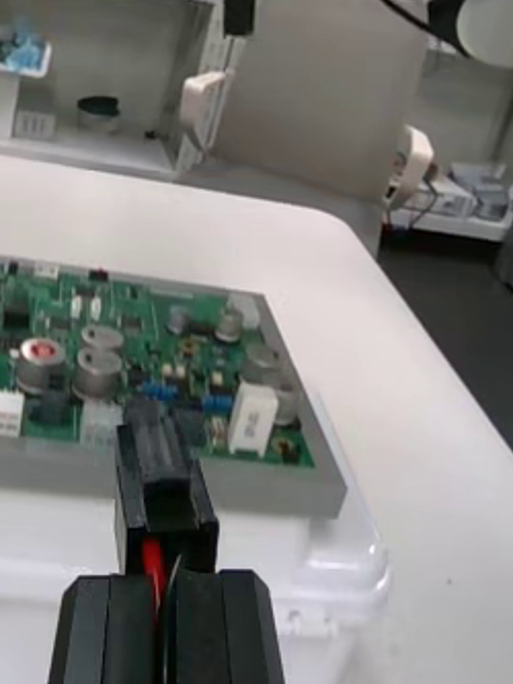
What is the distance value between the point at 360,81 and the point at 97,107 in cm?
121.6

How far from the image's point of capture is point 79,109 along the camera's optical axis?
2752 mm

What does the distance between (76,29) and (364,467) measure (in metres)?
2.427

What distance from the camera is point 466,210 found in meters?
3.082

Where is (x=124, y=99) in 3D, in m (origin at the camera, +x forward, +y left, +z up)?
(2.785, 0.472, 0.869)

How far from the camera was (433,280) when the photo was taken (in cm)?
295.9

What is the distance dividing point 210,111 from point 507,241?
1.570m

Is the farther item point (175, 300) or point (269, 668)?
point (175, 300)

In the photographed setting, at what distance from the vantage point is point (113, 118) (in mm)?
2787

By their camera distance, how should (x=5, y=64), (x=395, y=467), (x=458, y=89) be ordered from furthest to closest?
1. (x=458, y=89)
2. (x=5, y=64)
3. (x=395, y=467)

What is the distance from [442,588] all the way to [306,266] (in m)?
0.485

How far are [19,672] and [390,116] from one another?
1.757 meters

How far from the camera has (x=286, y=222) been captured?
1058 millimetres

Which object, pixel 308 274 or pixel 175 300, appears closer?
pixel 175 300

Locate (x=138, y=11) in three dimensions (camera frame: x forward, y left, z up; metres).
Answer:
(2.647, 0.404, 1.144)

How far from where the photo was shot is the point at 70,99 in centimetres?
273.8

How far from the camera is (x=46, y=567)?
310 millimetres

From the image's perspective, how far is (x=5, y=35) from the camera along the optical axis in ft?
8.330

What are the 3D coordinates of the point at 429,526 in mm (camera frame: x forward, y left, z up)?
(570, -115, -121)

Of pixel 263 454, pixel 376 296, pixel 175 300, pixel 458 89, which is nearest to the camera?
pixel 263 454

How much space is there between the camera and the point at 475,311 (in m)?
2.798

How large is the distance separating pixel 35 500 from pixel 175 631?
0.709ft
